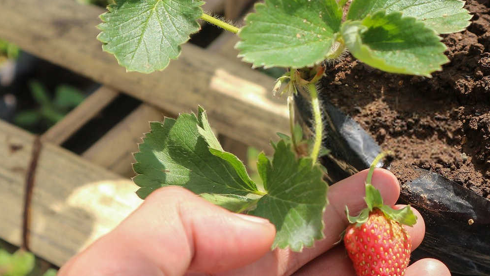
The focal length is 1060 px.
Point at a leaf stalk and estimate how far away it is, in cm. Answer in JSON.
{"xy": [317, 121], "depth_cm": 39.7}
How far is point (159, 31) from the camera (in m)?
0.412
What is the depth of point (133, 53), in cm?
40.6
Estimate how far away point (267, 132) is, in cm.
58.7
